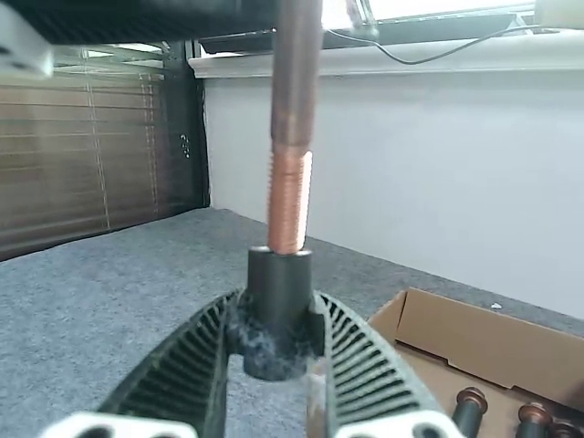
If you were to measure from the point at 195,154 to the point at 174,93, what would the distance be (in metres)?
0.118

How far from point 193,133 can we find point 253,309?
2.430 feet

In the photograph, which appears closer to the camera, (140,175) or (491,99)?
(491,99)

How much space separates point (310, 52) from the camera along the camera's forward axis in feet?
0.297

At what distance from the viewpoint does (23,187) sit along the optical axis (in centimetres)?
59.6

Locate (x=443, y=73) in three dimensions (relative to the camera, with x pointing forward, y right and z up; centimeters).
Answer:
(46.0, 15.7, 16.2)

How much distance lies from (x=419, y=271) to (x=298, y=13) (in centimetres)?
47.6

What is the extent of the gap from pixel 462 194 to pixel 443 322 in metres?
0.185

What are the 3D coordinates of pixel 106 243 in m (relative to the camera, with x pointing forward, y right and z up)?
(0.636, -0.302, -0.037)

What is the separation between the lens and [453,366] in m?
0.341

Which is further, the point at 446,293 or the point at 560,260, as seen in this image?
the point at 446,293

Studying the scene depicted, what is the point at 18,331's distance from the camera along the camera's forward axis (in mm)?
403

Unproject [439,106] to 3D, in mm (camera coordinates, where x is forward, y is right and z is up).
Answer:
(472, 157, 129)

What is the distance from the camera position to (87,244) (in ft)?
2.089

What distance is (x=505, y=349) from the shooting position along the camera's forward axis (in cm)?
31.4

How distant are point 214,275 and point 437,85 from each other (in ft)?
1.149

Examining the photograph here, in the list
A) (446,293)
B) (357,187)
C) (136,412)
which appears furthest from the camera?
(357,187)

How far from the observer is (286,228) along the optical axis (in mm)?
103

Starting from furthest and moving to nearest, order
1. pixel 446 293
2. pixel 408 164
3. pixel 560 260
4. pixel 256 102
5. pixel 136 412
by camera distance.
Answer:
pixel 256 102
pixel 408 164
pixel 446 293
pixel 560 260
pixel 136 412

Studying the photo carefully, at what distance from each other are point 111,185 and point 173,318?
36.6 centimetres

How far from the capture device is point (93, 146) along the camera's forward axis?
26.06 inches

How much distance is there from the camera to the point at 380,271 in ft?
1.727
